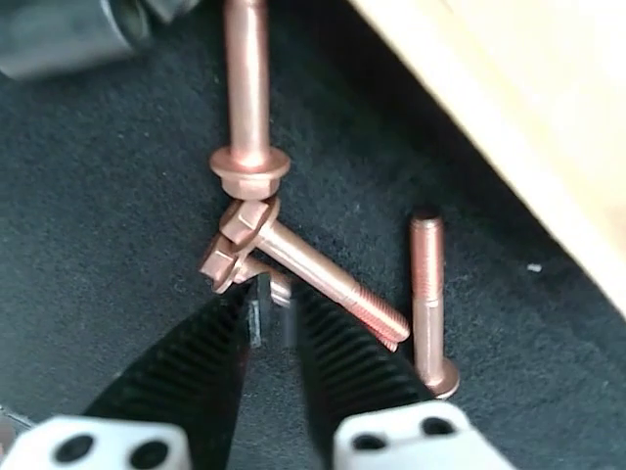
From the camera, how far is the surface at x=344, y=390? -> Roughly 8.9 cm.
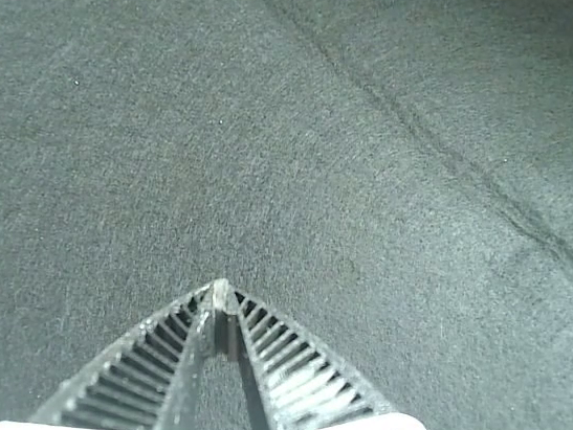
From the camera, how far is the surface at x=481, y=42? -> Roughly 25.1 cm.
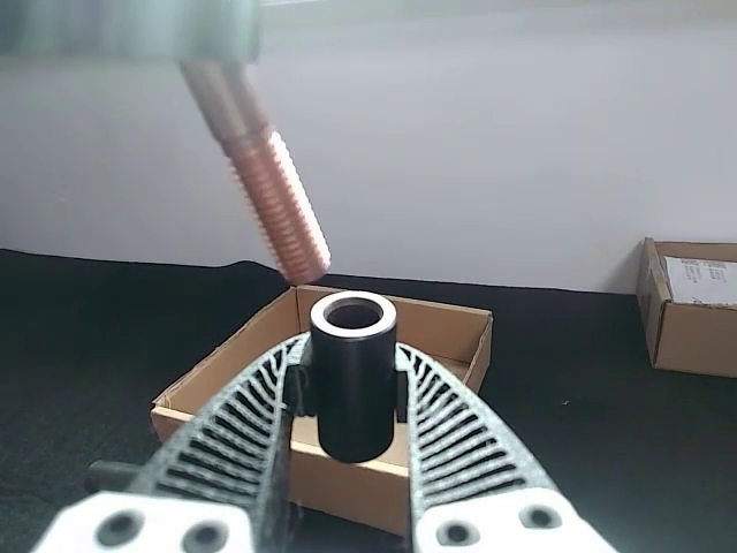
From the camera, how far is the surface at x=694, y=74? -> Roughly 36.3 cm.
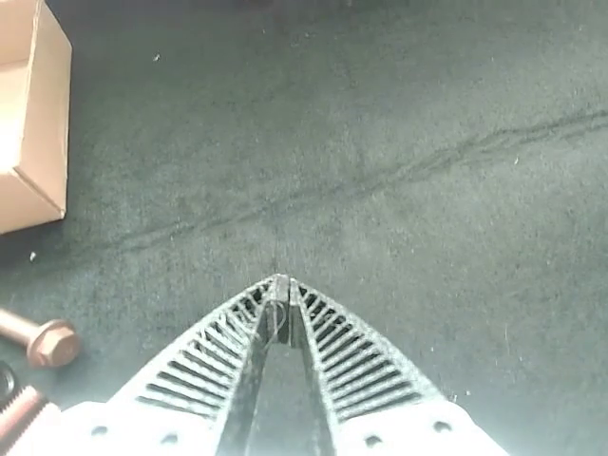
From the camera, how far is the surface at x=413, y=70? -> Roughly 25.6 cm.
